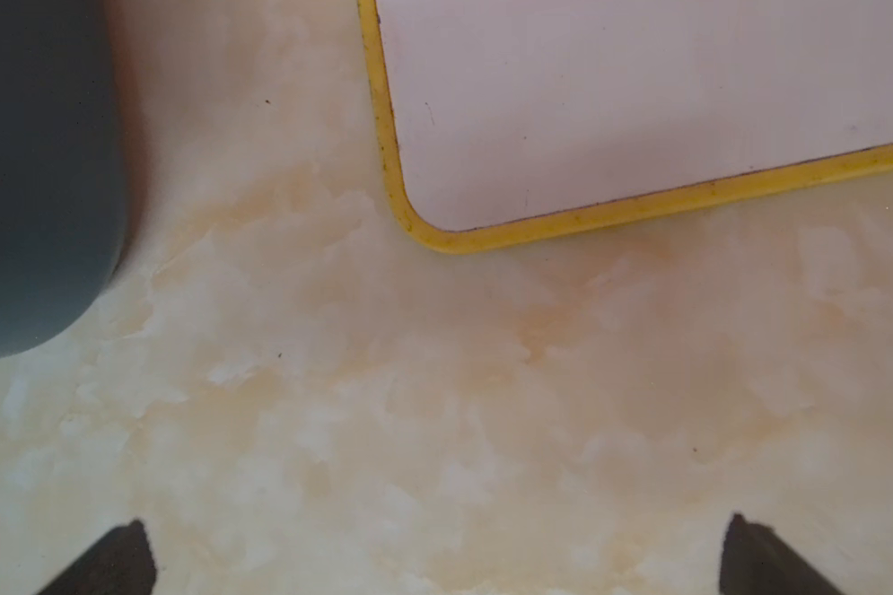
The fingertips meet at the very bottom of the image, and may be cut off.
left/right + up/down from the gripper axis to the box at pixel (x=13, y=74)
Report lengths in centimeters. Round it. You'd move 10 cm to the left and 6 cm up.
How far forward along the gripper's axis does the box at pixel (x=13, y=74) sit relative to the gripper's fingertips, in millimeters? 76 mm more.
